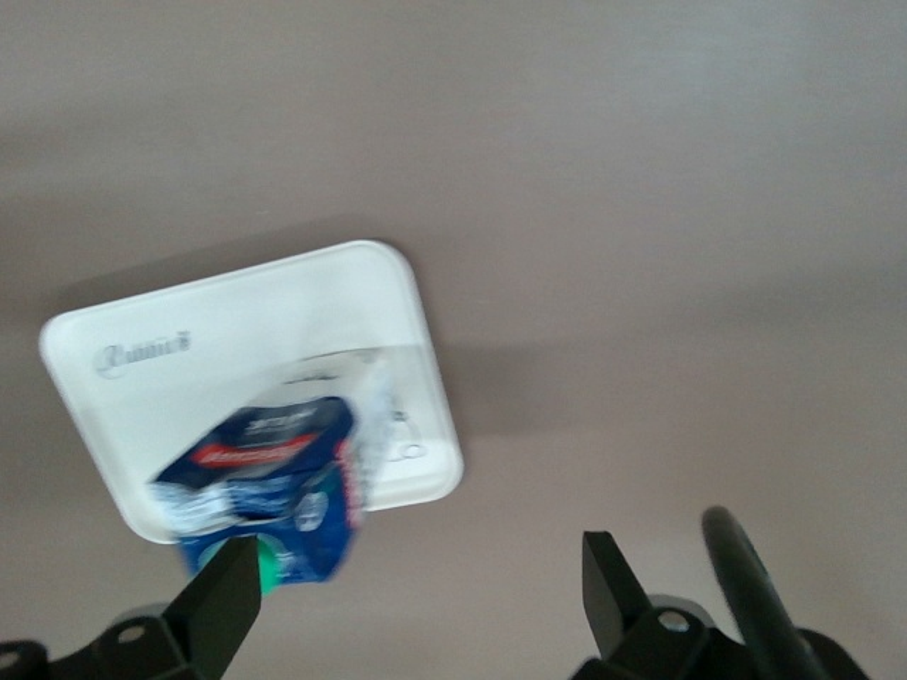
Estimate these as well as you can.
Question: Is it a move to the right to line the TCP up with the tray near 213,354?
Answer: no

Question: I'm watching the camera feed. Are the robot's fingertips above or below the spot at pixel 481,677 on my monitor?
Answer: above

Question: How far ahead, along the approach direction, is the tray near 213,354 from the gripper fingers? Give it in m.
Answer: 0.269 m

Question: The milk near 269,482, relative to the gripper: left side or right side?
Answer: left

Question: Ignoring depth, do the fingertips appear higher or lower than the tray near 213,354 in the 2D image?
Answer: lower

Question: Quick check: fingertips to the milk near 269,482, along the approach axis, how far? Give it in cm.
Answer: 8.8 cm

